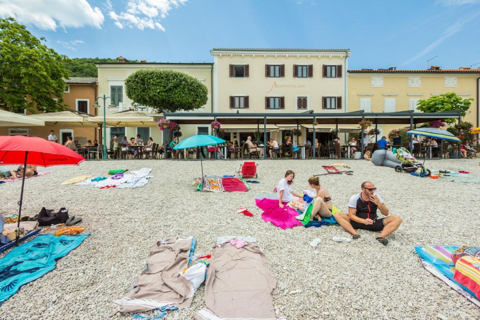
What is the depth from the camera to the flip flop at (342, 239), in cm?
377.3
